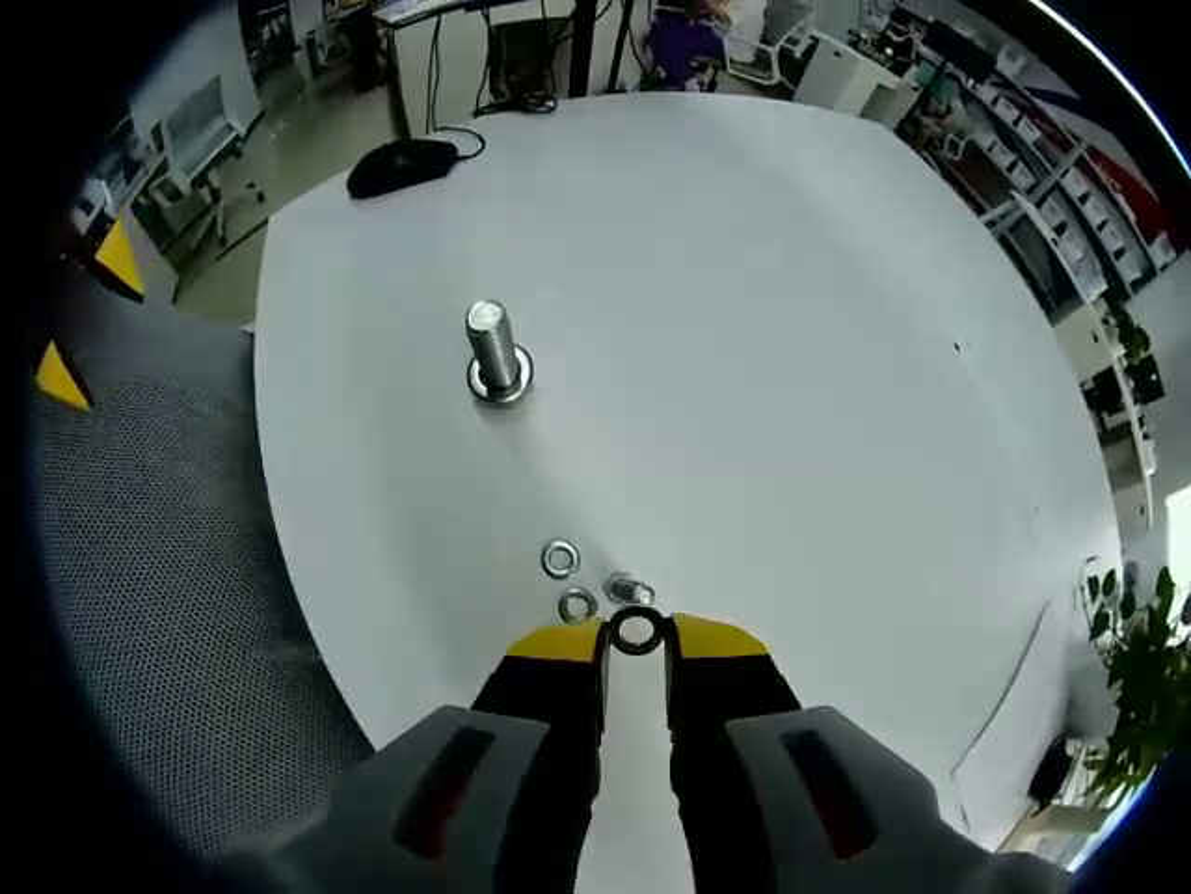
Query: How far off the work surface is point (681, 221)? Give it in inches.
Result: 0.0 inches
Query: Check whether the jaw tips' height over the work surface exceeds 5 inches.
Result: nope
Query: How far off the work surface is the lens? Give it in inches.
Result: 7.9 inches
